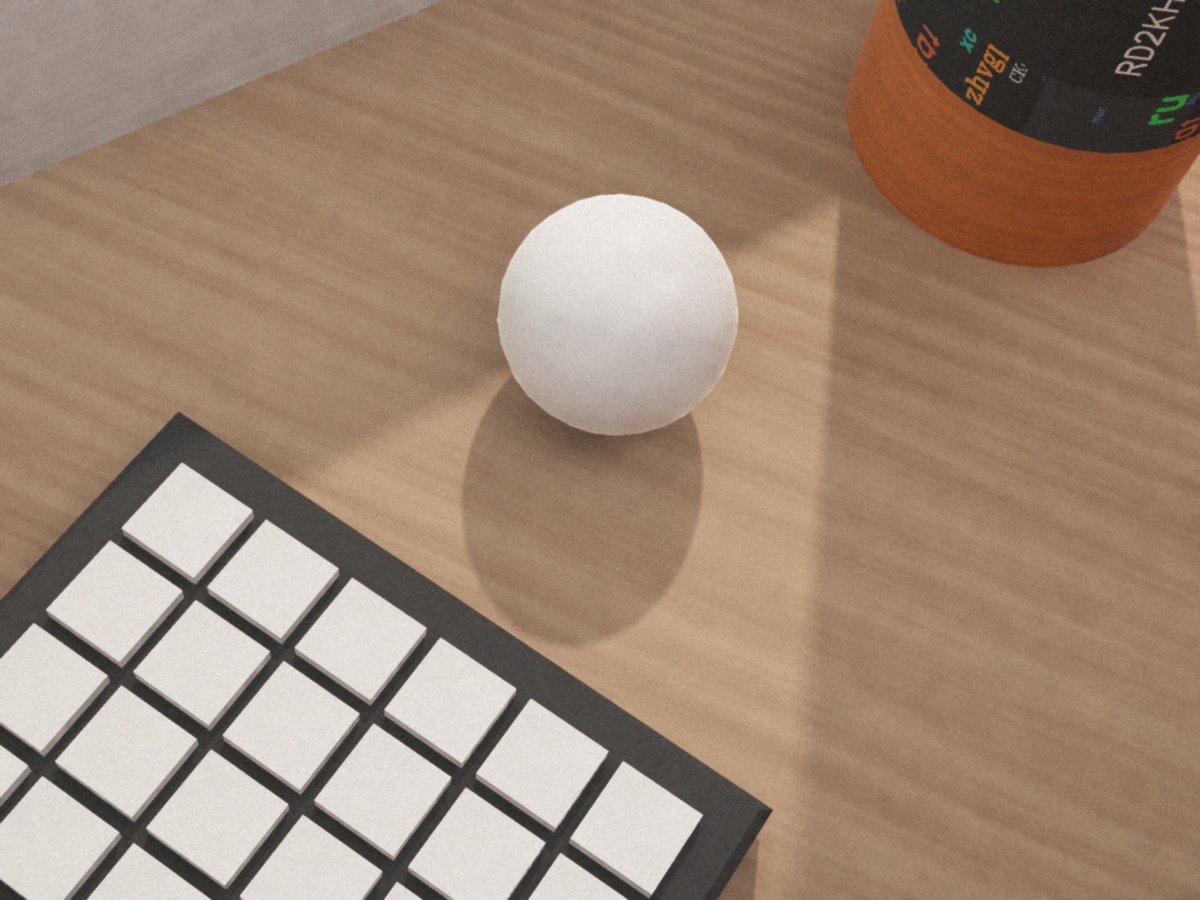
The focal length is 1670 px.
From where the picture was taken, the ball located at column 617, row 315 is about 294 millimeters away.
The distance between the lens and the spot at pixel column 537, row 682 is 290 millimeters.
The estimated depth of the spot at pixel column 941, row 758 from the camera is 307 millimeters.
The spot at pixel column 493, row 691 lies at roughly 286 millimeters from the camera.
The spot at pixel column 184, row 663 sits 282 millimeters from the camera.
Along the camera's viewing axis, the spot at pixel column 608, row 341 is 295 millimeters out.
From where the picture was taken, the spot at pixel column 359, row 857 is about 270 millimeters away.
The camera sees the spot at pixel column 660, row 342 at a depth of 296 millimeters.
